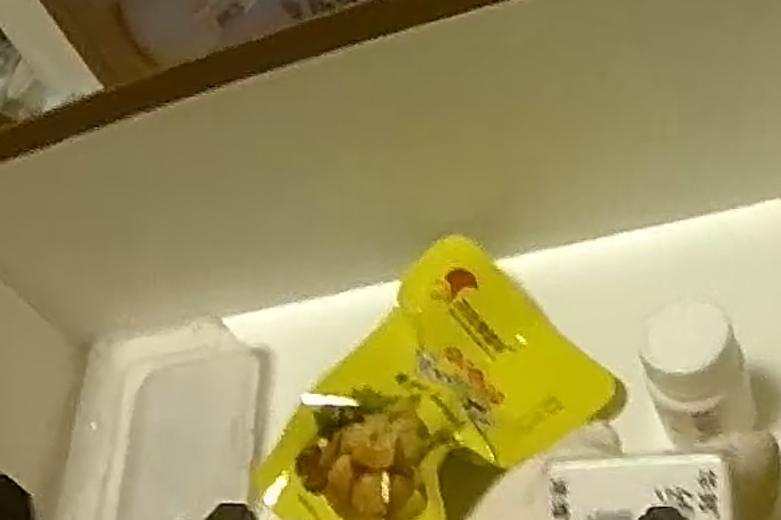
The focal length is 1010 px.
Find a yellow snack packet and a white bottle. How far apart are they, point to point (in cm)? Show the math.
Yellow snack packet: pixel (465, 373), depth ~ 31.4 cm
White bottle: pixel (689, 349), depth ~ 24.7 cm
Difference in the image plane ~ 5.6 cm
Depth difference = 31.4 - 24.7 = 6.7 cm
Straight-line distance = sqrt(difference in the image plane**2 + depth difference**2) = sqrt(5.6**2 + 6.7**2) = 8.7 cm
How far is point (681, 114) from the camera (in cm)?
28.9
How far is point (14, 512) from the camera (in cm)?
16.9
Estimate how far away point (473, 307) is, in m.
0.321
